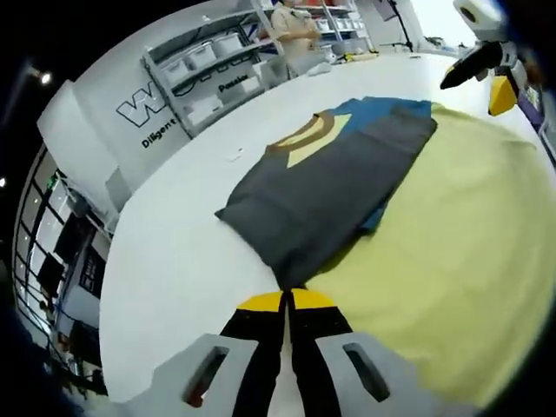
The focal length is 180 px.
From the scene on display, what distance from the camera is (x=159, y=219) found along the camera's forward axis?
31.3cm

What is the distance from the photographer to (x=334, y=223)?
0.138 metres

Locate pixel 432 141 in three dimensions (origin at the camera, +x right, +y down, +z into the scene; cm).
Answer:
(18.2, -8.2, 15.7)

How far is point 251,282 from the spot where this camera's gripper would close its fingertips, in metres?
0.031

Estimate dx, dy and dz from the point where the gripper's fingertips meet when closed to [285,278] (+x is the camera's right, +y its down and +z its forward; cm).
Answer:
(0.5, 0.0, 0.2)

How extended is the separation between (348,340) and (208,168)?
15.11 inches

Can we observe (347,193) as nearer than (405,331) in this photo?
No

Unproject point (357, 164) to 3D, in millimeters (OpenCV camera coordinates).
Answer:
(77, -45, 176)

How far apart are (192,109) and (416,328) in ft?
7.358

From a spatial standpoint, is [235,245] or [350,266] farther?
[235,245]

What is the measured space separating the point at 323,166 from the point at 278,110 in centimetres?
35.7

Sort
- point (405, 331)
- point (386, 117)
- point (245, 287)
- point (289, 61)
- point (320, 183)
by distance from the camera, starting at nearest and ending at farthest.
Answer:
point (405, 331) < point (245, 287) < point (320, 183) < point (386, 117) < point (289, 61)

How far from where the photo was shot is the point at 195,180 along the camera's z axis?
1.171 feet

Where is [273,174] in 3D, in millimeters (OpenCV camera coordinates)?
(-12, -43, 227)

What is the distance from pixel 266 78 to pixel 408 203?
94.56 inches

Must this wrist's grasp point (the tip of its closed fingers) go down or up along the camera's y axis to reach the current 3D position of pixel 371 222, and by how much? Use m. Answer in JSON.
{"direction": "up", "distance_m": 0.040}

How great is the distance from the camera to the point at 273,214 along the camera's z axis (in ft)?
0.568

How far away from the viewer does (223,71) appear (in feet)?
6.554

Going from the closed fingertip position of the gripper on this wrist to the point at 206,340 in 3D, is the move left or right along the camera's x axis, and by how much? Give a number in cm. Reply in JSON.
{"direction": "left", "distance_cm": 2.7}

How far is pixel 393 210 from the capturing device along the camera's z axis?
129mm

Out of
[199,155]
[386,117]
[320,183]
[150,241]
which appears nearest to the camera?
[320,183]

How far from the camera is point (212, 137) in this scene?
57.8 centimetres

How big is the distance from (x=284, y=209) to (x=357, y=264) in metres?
0.084

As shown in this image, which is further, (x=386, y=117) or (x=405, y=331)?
(x=386, y=117)

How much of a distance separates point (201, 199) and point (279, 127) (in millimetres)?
213

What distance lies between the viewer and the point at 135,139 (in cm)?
162.6

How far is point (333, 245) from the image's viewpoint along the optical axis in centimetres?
12.4
